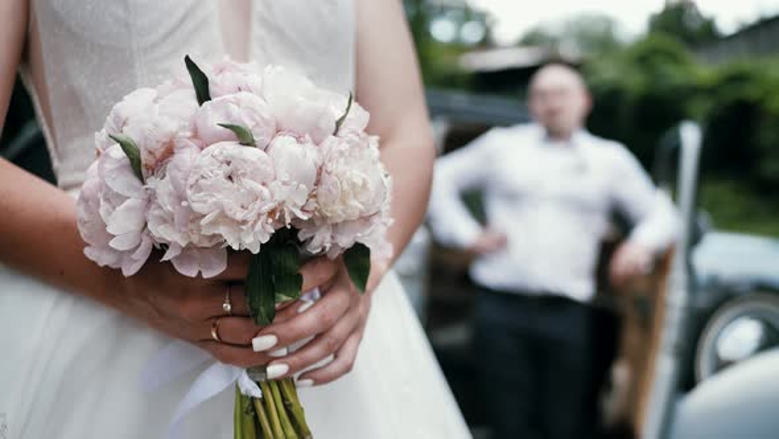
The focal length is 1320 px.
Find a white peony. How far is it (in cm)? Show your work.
Position in the image: (182, 220)
Opposite edges: (167, 163), (203, 277)
Size in the image = sqrt((203 - 167)^2 + (277 - 163)^2) = 120 px
True size ≈ 9.6 cm
Distance = focal length * true size / size in the image = 1320 * 9.6 / 120 = 105.6 cm
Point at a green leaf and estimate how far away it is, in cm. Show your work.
Position in the image: (260, 288)
Opposite edges: (260, 251), (262, 325)
Size in the image = sqrt((262 - 260)^2 + (325 - 251)^2) = 74 px
True size ≈ 6.1 cm
Distance = focal length * true size / size in the image = 1320 * 6.1 / 74 = 108.8 cm
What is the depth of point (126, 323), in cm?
118.2
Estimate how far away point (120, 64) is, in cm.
120.3
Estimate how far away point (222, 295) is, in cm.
112.0
